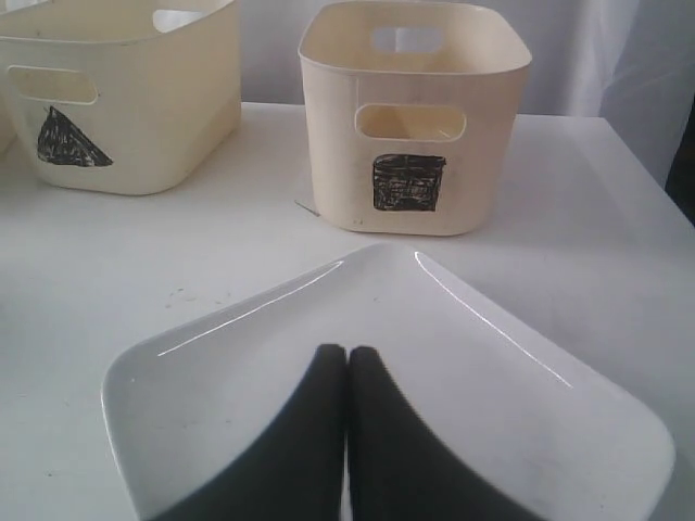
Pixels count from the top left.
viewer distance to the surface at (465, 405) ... 31.7 centimetres.
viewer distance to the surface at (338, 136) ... 39.6 centimetres.
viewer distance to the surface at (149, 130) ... 47.3 centimetres.
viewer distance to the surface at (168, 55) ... 44.8 centimetres.
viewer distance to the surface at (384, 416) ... 8.5 centimetres.
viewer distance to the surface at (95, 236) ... 46.9 centimetres.
